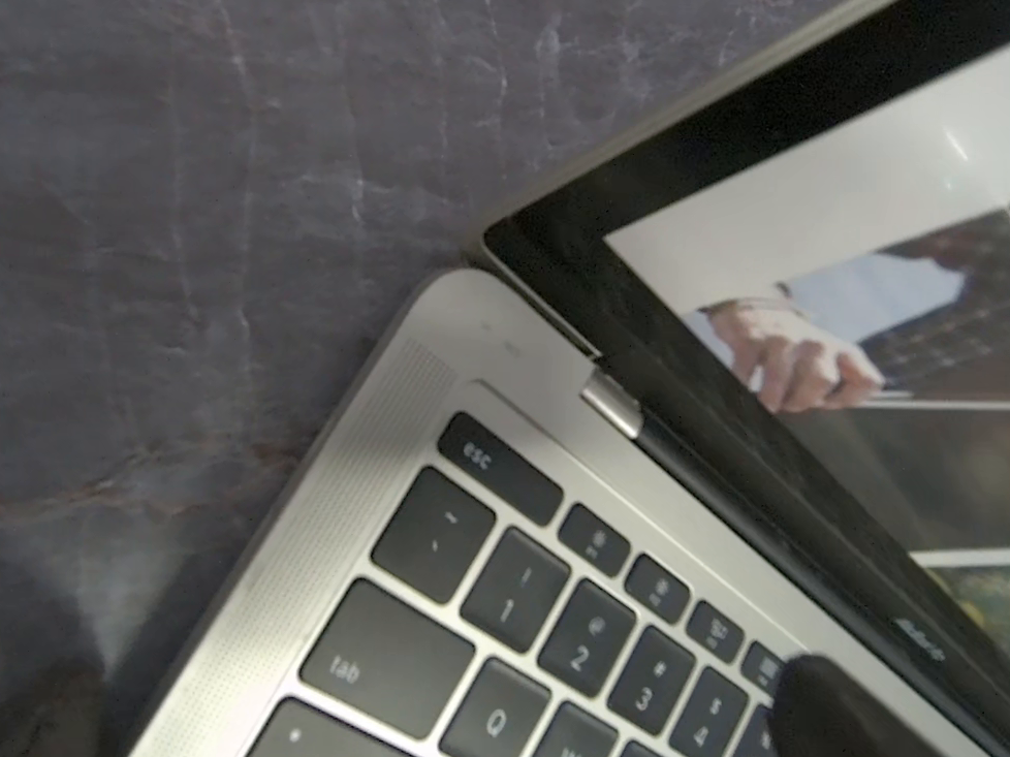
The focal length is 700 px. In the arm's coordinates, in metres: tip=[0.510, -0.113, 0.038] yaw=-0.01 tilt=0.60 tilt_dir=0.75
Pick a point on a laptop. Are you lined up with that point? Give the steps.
Laptop: at (920, 374)
Going straight down, the gripper lands at: (380, 646)
Error right in the image ≈ 0.067 m
Error up in the image ≈ 0.041 m
Image right, in the arm's axes = (cos(yaw), sin(yaw)) = (cos(-0.01), sin(-0.01)) = (1.000, -0.010)
Image up, in the arm's axes = (-sin(yaw), cos(yaw)) = (0.010, 1.000)
Move = error right × image right + error up × image up = 0.067 × (1.000, -0.010) + 0.041 × (0.010, 1.000) = (0.067, 0.040) m
Goal = tip + move = (0.510, -0.113) + (0.067, 0.040) = (0.577, -0.073) m
Distance to move = √(0.067² + 0.040²) = 0.078 m
Lined up (within 0.02 m)? 0.078 ≥ 0.02, so no
